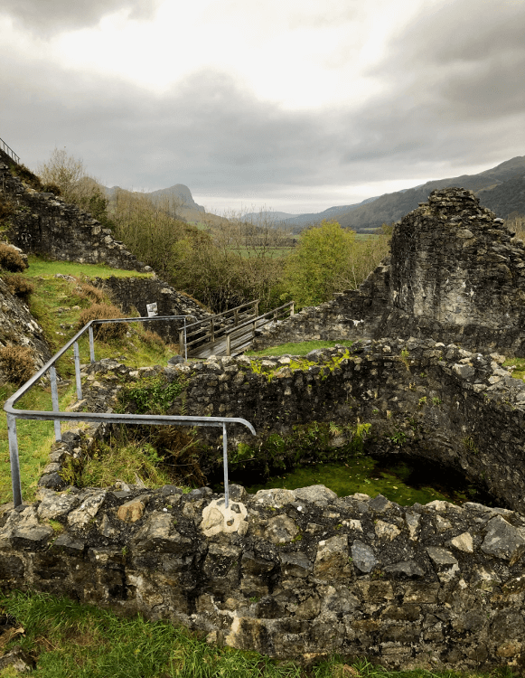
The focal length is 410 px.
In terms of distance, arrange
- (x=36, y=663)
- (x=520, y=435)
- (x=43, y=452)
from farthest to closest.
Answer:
(x=520, y=435)
(x=43, y=452)
(x=36, y=663)

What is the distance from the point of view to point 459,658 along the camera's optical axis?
3398mm

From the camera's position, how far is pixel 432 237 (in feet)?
45.2

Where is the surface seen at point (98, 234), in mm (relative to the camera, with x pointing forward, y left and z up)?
(19984, 8068, 5149)

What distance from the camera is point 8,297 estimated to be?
9328 millimetres

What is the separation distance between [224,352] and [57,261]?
9.86 meters

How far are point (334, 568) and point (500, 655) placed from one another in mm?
1616

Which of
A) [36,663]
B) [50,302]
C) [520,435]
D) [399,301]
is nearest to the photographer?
[36,663]

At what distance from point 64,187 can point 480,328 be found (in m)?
27.1

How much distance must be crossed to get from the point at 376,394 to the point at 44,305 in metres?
9.78

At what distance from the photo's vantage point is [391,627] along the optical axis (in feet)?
11.1

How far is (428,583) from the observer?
128 inches

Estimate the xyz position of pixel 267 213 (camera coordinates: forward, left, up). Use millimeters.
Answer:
(35750, -399, 11044)

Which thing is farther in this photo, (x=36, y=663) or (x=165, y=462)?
(x=165, y=462)

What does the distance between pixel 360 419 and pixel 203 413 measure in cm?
322

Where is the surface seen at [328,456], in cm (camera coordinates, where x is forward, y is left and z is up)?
(797, -130, -230)

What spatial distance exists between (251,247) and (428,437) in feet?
88.4

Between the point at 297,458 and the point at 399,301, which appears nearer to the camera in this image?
the point at 297,458

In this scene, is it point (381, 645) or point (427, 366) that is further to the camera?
point (427, 366)

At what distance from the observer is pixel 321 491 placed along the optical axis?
13.5 ft

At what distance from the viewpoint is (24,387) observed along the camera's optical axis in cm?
385

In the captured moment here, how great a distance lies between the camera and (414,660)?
340 cm

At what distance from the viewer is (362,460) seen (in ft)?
26.2
